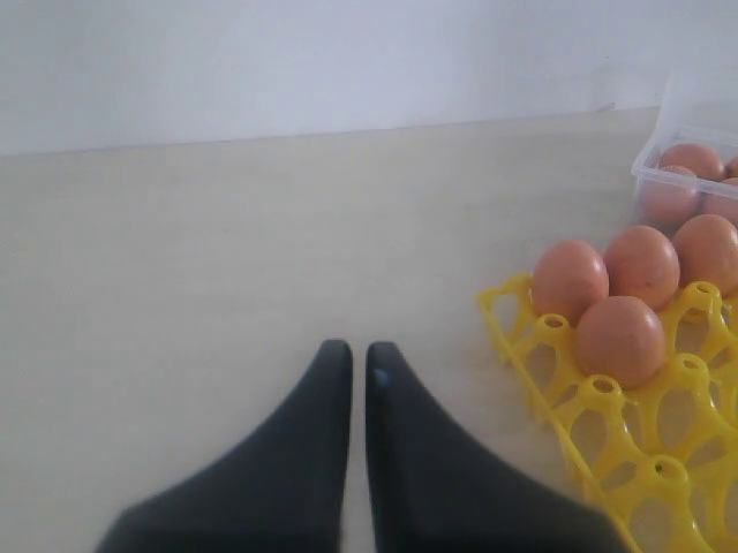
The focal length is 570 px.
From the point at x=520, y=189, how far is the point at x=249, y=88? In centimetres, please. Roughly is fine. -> About 31 centimetres apart.
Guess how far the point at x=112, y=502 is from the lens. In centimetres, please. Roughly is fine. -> That's 30 centimetres.
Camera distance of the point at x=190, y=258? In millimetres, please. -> The point at x=190, y=258 sits about 473 millimetres away.
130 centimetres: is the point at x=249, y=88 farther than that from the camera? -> Nope.
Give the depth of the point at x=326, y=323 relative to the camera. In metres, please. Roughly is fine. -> Roughly 0.40 metres from the viewpoint.
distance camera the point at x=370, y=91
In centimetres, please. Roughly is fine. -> About 65 centimetres.
